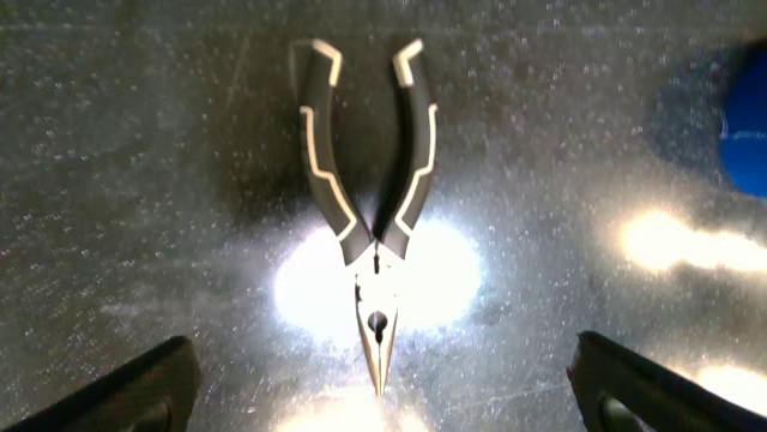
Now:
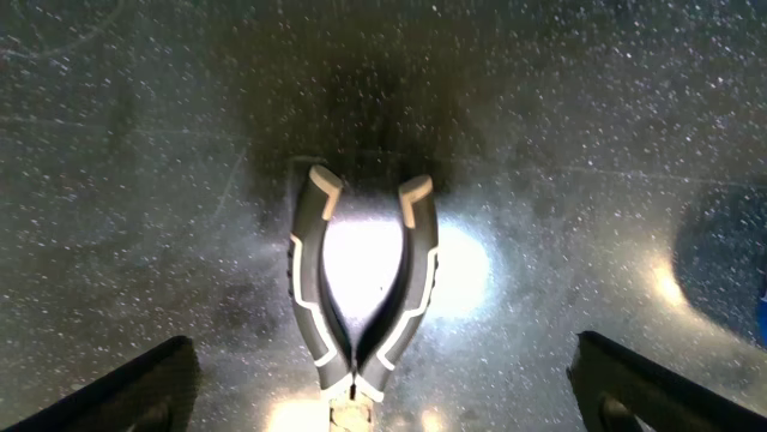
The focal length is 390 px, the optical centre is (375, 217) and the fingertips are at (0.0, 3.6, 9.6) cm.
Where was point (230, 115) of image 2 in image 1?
[230, 5]
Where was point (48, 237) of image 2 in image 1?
[64, 148]
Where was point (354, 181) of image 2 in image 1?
[351, 60]
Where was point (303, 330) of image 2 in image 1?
[322, 204]
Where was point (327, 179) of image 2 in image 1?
[329, 47]
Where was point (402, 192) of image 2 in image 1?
[396, 57]
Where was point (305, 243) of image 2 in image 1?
[315, 110]
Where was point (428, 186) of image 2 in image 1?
[419, 45]
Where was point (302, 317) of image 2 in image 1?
[320, 189]
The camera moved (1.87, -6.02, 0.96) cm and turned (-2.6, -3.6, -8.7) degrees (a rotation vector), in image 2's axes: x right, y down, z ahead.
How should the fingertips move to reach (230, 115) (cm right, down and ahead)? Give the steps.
In image 1: (230, 5)
Lens distortion: small
Corrected for the turn = (230, 5) rotated by (2.6, 3.6, 8.7) degrees = (289, -32)
Parallax in y = -32 - 115 = -147 px
Pixels from centre = -32 - 217 = -249 px
Depth = (focal length * move down - pixels from centre * move ahead) / parallax = (390 * (-6.02) - (-249) * 0.96) / (-147) = (-2347.8 - (-239.04)) / (-147) = -2108.76 / (-147) = 14.3 cm
Right of the camera = (x - centre x) * depth / focal length = (230 - 375) * 14.3 / 390 = -5.3 cm
Down from the camera = (y - centre y) * depth / focal length = (115 - 217) * 14.3 / 390 = -3.7 cm
Offset = (right, down, depth) - fingertips = (-5.3, -3.7, 14.3) - (0.0, 3.6, 9.6) = (-5.3, -7.3, 4.7) cm
Would the fingertips close on that exact spot? no
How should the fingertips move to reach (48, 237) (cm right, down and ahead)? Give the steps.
In image 1: (64, 148)
Lens distortion: small
Corrected for the turn = (64, 148) rotated by (2.6, 3.6, 8.7) degrees = (113, 90)
Parallax in y = 90 - 237 = -147 px
Pixels from centre = 90 - 217 = -127 px
Depth = (focal length * move down - pixels from centre * move ahead) / parallax = (390 * (-6.02) - (-127) * 0.96) / (-147) = (-2347.8 - (-121.92)) / (-147) = -2225.88 / (-147) = 15.1 cm
Right of the camera ≈ -12.8 cm
Down from the camera ≈ 0.8 cm
Offset = (right, down, depth) - fingertips = (-12.8, 0.8, 15.1) - (0.0, 3.6, 9.6) = (-12.8, -2.8, 5.5) cm
Would the fingertips close on that exact spot? no
